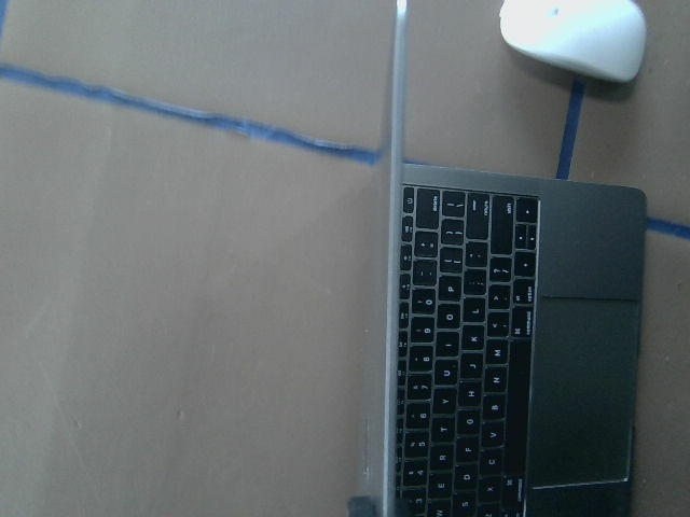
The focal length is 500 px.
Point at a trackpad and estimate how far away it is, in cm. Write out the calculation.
Pixel: (585, 344)
Edges: (578, 483), (588, 299)
Apparent span = √((588 − 578)² + (483 − 299)²) = 184 px
Real span ≈ 12.8 cm
Depth = focal length × real span ÷ apparent span = 500 × 12.8 ÷ 184 = 34.8 cm
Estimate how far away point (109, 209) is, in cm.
32.7
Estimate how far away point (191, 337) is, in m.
0.335
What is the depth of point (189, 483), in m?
0.335
